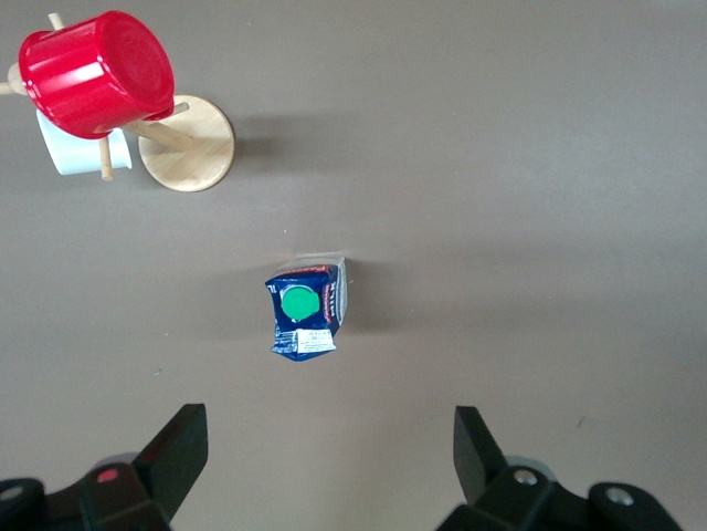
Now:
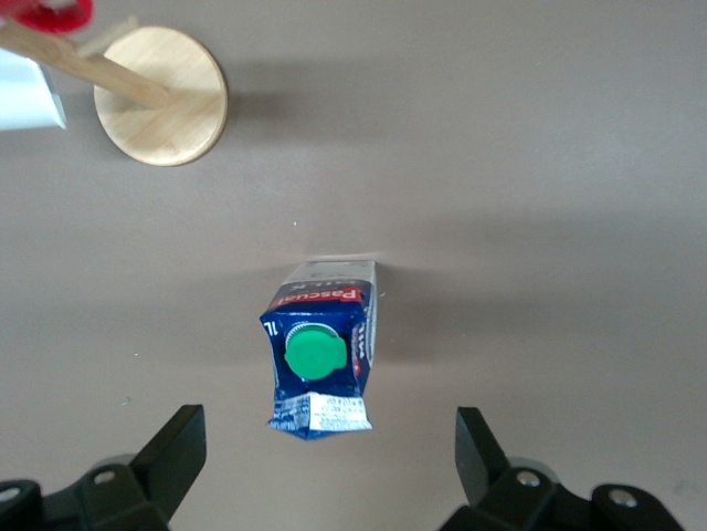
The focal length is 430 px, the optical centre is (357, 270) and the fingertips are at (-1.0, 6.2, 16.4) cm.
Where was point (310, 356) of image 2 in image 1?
[297, 304]
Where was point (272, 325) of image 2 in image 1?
[273, 287]
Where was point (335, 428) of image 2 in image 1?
[314, 350]
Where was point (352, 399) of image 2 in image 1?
[323, 330]
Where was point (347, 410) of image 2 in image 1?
[320, 338]
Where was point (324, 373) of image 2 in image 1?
[305, 315]
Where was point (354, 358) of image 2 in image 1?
[325, 307]
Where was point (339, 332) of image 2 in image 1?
[314, 290]
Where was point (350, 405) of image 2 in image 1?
[322, 334]
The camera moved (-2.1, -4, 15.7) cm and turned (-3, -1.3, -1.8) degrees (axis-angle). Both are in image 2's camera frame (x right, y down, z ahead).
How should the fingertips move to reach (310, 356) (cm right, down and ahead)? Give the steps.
Same point in image 1: (297, 304)
Lens distortion: small
Corrected for the turn = (297, 304) rotated by (3, 1.3, 1.8) degrees = (306, 280)
Shift in y = 280 - 356 = -76 px
Pixels from centre = 280 - 270 = 10 px
Depth = (focal length * move down - pixels from centre * move ahead) / shift = (430 * (-4) - 10 * 15.7) / (-76) = (-1720 - 157) / (-76) = -1877 / (-76) = 24.7 cm
Right of the camera = (x - centre x) * depth / focal length = (310 - 357) * 24.7 / 430 = -2.7 cm
Down from the camera = (y - centre y) * depth / focal length = (356 - 270) * 24.7 / 430 = 4.9 cm
Offset = (right, down, depth) - fingertips = (-2.7, 4.9, 24.7) - (-1.0, 6.2, 16.4) = (-1.7, -1.3, 8.3) cm
Would closing now pinch that exact spot? no
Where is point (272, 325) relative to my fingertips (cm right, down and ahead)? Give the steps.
Same point in image 1: (273, 287)
Lens distortion: small
Corrected for the turn = (273, 287) rotated by (3, 1.3, 1.8) degrees = (283, 262)
Shift in y = 262 - 325 = -63 px
Pixels from centre = 262 - 270 = -8 px
Depth = (focal length * move down - pixels from centre * move ahead) / shift = (430 * (-4) - (-8) * 15.7) / (-63) = (-1720 - (-125.6)) / (-63) = -1594.4 / (-63) = 25.3 cm
Right of the camera = (x - centre x) * depth / focal length = (272 - 357) * 25.3 / 430 = -5.0 cm
Down from the camera = (y - centre y) * depth / focal length = (325 - 270) * 25.3 / 430 = 3.2 cm
Offset = (right, down, depth) - fingertips = (-5.0, 3.2, 25.3) - (-1.0, 6.2, 16.4) = (-4.0, -3.0, 8.9) cm
Would closing now pinch that exact spot? no
